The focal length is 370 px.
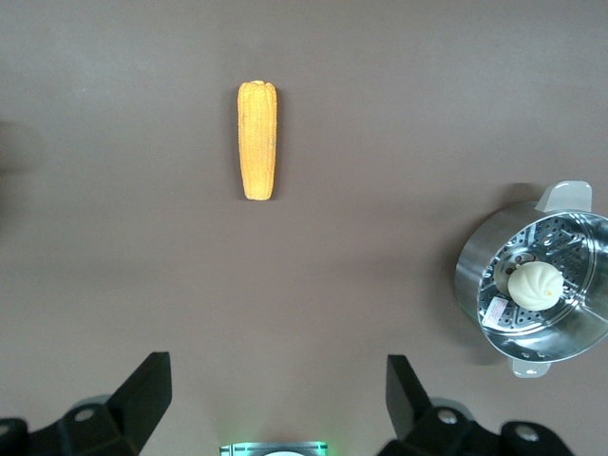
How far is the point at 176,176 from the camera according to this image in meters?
0.524

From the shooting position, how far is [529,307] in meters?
0.569

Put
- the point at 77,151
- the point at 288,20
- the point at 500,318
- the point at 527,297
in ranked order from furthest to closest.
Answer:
the point at 500,318
the point at 527,297
the point at 77,151
the point at 288,20

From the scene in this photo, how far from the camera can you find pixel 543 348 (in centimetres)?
58.4

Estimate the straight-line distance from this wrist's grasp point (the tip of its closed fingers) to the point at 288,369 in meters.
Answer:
0.496

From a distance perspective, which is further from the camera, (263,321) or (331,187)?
(263,321)

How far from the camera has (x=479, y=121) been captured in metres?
0.526

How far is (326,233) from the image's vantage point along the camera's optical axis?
56.1 cm

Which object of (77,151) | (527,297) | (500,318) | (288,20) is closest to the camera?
(288,20)

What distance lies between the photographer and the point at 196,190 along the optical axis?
531mm

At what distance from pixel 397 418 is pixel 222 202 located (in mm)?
450

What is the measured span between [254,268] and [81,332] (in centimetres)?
30.1

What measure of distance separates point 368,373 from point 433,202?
315mm

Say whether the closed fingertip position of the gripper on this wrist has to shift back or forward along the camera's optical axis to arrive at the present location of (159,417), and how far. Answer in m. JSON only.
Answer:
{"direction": "back", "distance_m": 0.026}

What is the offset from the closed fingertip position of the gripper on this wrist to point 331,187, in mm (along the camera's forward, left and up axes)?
(378, -47, 121)

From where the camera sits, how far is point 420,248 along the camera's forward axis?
1.891ft

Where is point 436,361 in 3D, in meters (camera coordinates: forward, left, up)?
(0.638, -0.227, -0.230)

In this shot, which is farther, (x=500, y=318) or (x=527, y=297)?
(x=500, y=318)

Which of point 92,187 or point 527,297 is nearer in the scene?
point 92,187

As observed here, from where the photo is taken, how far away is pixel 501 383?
25.93 inches

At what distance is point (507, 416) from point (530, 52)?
0.625 metres

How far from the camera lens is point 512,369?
22.77 inches

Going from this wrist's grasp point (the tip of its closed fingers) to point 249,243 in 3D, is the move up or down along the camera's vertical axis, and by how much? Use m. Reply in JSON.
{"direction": "up", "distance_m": 0.038}

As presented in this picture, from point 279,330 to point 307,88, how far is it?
14.75 inches

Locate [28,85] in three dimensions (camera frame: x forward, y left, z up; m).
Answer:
(0.480, 0.367, 0.189)

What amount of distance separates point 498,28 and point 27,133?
65.6 centimetres

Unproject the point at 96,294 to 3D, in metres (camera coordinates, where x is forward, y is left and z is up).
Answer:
(0.569, 0.327, -0.102)
